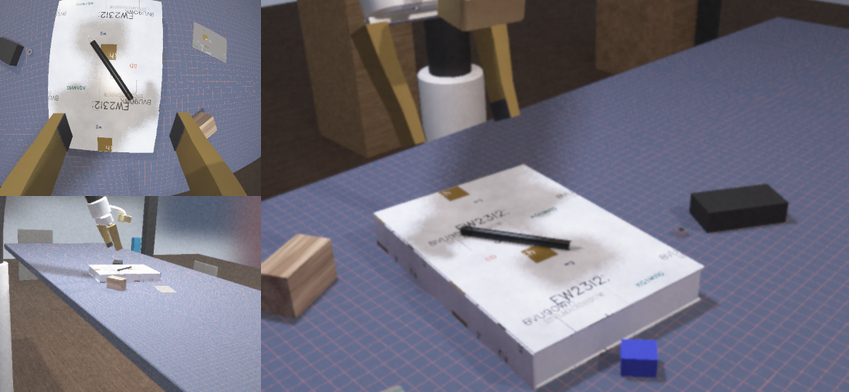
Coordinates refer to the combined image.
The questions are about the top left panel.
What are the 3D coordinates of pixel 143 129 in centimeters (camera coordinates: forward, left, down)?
(17.5, -1.8, 4.2)

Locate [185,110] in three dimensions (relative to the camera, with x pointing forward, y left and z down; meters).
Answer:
(0.210, -0.093, 0.020)

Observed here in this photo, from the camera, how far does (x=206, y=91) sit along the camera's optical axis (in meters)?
0.211

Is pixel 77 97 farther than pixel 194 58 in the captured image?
No

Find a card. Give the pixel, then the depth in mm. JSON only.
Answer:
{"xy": [209, 42], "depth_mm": 202}

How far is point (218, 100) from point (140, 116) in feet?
0.536

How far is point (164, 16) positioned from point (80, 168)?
30.7 centimetres

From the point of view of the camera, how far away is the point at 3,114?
0.177 m

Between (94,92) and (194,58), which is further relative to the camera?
(194,58)

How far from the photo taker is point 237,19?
20.5cm

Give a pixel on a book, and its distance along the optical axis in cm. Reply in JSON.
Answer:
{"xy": [92, 82], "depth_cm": 16.3}

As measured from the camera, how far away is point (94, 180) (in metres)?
0.208

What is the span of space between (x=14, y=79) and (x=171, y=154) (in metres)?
0.323

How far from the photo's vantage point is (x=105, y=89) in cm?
16.5

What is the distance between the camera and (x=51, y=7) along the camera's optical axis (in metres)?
0.169

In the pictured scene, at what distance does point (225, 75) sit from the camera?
21.3cm

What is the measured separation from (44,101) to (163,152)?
223mm

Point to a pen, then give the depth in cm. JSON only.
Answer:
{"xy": [111, 68], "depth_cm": 15.5}

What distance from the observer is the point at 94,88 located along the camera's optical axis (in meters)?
0.164

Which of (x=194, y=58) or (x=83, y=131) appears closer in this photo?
(x=83, y=131)
